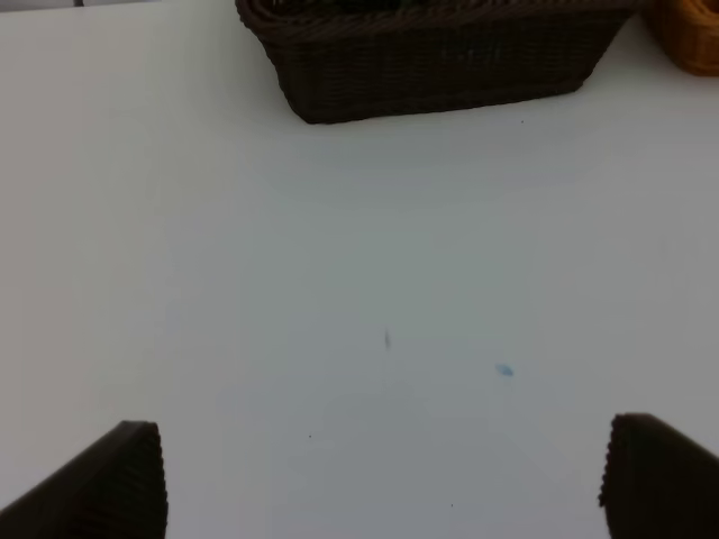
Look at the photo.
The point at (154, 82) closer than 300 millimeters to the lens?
no
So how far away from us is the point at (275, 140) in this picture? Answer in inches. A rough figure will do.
21 inches
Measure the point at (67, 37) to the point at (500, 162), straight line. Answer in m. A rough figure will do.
0.41 meters
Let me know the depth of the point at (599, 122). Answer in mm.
559 millimeters
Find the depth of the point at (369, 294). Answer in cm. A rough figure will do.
44 centimeters
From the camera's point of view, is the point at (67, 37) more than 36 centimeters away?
yes
